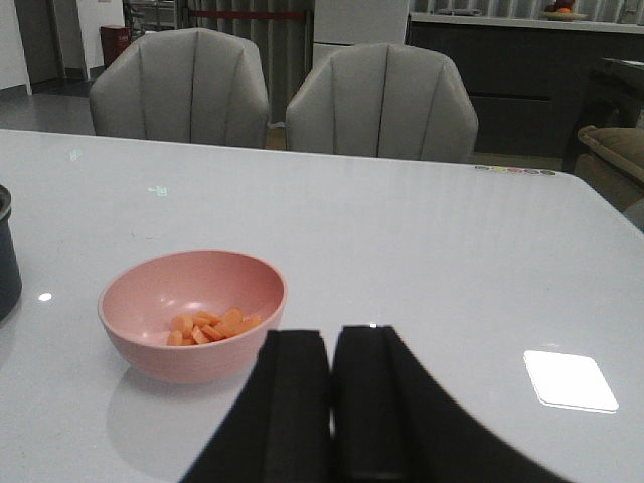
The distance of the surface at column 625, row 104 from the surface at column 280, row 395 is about 199 centimeters.
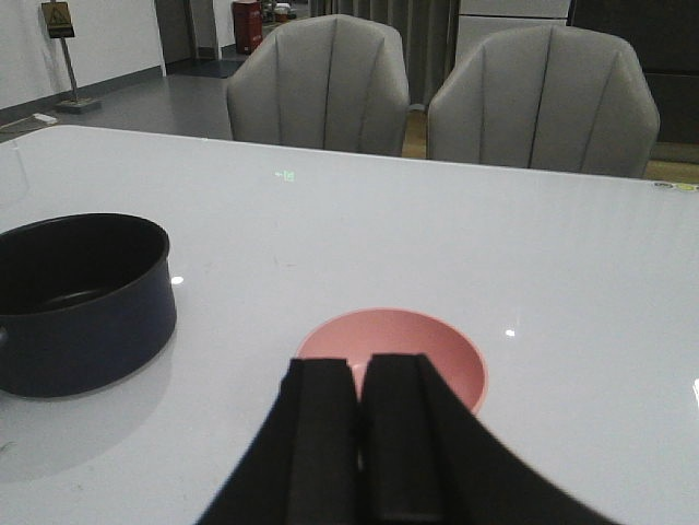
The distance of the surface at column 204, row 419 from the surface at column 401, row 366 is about 34 centimeters.
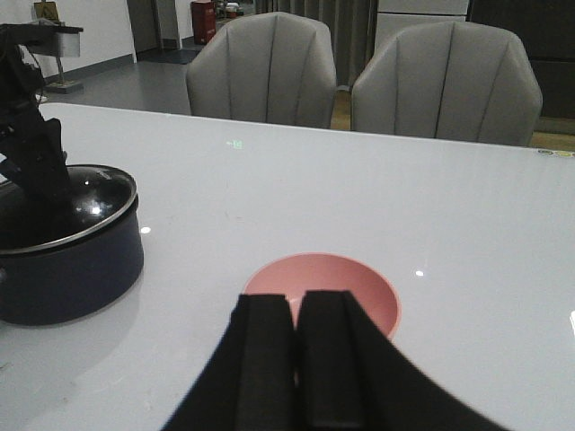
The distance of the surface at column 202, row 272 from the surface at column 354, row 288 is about 18 centimeters.
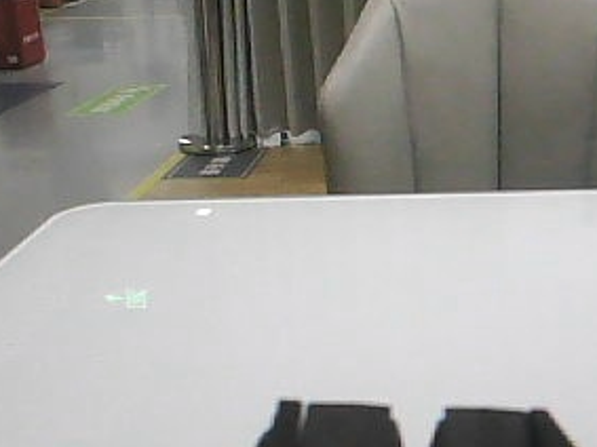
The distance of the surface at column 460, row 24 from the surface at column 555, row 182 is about 24 centimeters.
